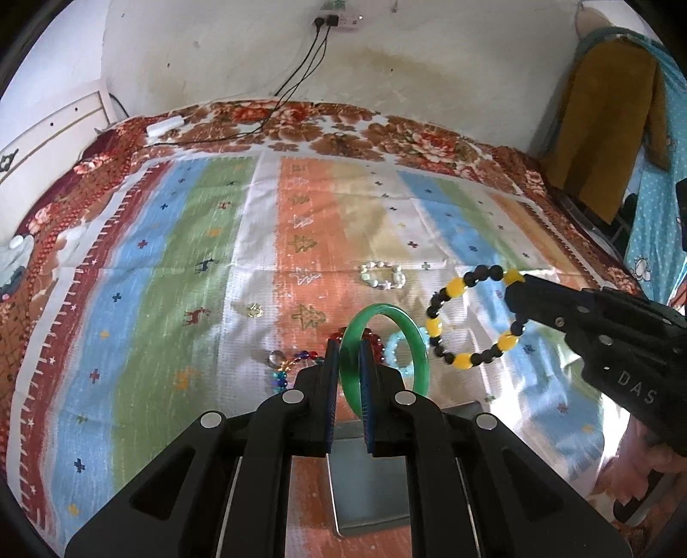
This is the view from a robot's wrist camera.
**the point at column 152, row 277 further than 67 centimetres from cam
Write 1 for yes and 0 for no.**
0

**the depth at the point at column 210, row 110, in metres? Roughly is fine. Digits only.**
0.71

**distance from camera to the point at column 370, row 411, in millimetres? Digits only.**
74

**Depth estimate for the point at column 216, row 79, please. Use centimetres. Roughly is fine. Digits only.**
67

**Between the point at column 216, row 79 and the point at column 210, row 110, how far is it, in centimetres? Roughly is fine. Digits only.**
14

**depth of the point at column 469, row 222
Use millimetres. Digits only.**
571

